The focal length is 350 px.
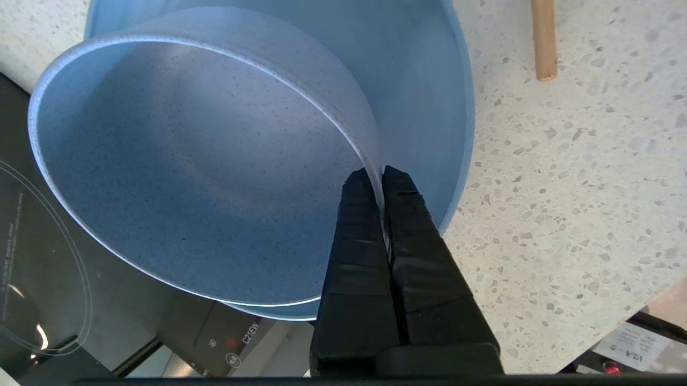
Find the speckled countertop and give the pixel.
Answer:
(563, 187)

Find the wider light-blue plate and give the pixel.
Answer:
(423, 96)

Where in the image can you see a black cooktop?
(33,257)

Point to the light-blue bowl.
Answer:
(188, 161)

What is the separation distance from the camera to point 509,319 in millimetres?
173
